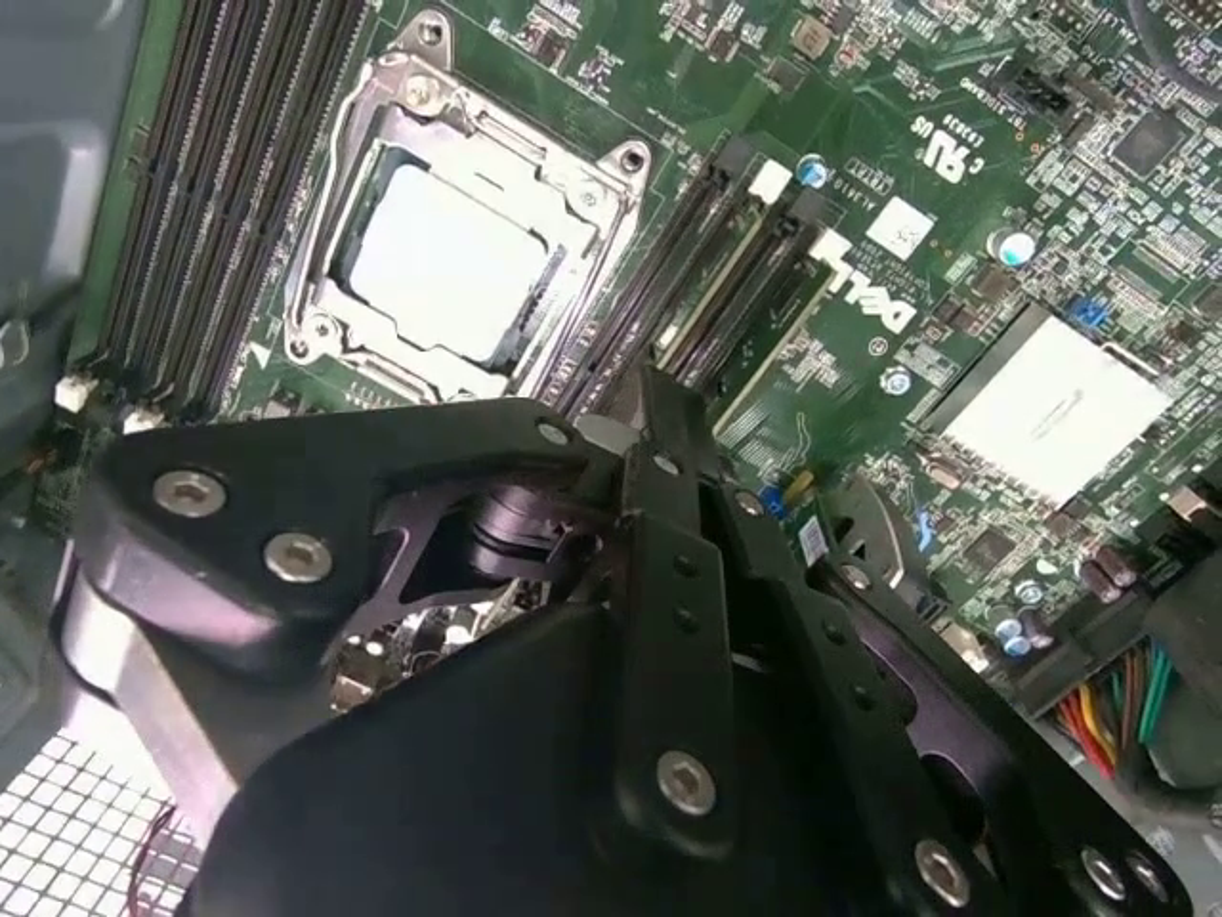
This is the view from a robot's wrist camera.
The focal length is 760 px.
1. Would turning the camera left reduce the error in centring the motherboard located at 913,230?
No.
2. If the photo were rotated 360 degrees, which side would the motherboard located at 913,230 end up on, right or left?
Right.
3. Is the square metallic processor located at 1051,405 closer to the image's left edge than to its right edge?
No.
